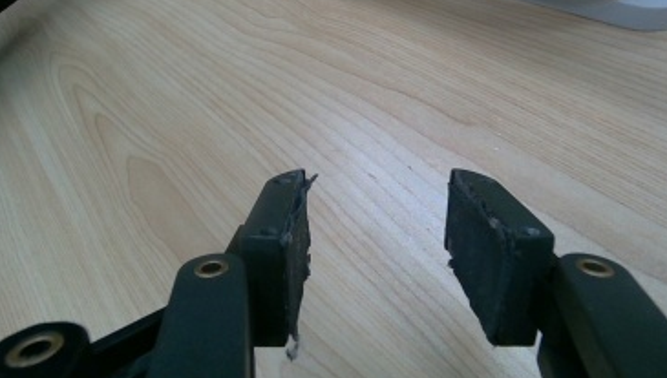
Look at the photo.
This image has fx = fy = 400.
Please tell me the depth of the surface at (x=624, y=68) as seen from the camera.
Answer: 6.7 in
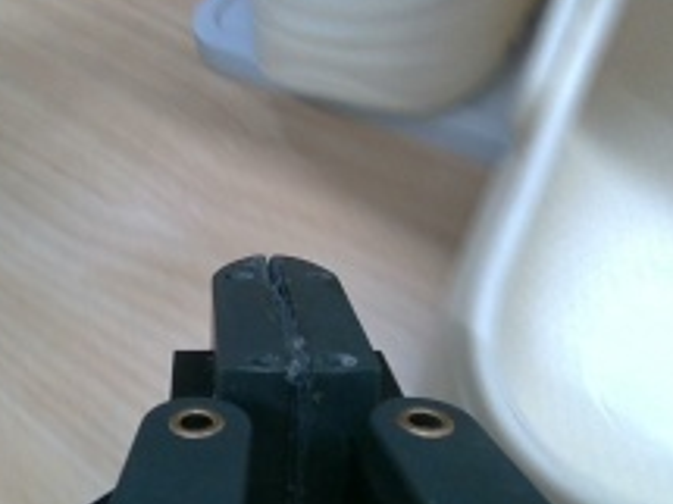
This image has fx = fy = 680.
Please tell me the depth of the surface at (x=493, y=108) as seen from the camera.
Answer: 9.2 in
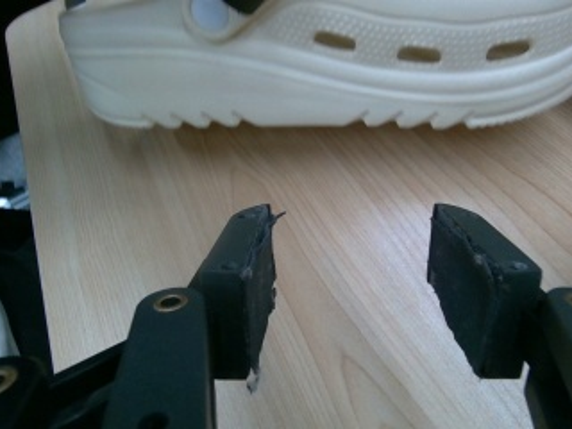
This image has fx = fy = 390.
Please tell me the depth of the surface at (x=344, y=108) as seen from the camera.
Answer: 7.4 in
